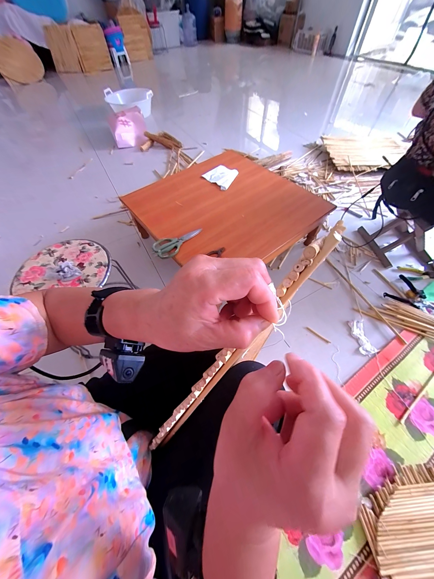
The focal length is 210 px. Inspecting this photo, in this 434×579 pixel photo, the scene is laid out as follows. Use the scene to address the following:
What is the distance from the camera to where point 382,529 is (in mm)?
501

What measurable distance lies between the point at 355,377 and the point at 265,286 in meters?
0.777

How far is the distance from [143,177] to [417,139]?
1.745 metres

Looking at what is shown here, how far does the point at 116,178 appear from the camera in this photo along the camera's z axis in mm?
1799

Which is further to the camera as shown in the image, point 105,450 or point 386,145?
point 386,145

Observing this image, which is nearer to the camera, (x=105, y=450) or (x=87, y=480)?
(x=87, y=480)

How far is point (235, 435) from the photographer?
0.134 m

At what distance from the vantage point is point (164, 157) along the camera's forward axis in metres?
1.703

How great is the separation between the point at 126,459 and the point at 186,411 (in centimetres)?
10.3

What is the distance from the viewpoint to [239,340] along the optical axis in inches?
6.02

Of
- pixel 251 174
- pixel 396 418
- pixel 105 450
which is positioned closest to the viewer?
pixel 105 450

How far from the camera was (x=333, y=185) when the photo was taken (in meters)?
1.331

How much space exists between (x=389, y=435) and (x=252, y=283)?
802mm

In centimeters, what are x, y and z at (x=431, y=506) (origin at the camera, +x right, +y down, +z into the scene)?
(53.7, 54.2, 51.6)

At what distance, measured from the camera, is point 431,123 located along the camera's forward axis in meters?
0.657

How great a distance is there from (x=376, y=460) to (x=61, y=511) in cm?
75.8

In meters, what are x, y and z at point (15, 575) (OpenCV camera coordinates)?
(-0.130, 0.184, 0.133)

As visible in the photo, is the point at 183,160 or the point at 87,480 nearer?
the point at 87,480

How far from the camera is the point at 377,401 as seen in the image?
0.658m

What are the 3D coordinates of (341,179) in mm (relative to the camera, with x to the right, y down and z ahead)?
(820, -723, 1359)

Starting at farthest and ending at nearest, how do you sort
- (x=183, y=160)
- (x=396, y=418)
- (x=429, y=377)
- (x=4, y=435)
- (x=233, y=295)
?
(x=183, y=160)
(x=429, y=377)
(x=396, y=418)
(x=4, y=435)
(x=233, y=295)

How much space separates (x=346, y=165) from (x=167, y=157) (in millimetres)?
1351

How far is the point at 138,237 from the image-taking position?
3.796ft
